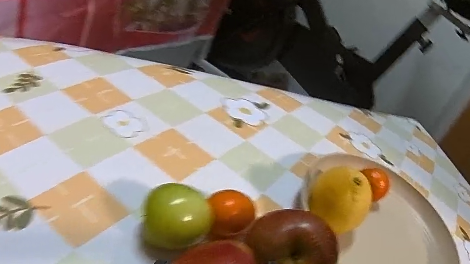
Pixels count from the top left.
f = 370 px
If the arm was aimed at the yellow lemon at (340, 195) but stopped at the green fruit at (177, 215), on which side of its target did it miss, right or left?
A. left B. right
A
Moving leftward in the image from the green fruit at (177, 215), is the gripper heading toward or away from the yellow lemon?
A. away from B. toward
A
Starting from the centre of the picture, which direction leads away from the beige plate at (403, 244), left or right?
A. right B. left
B
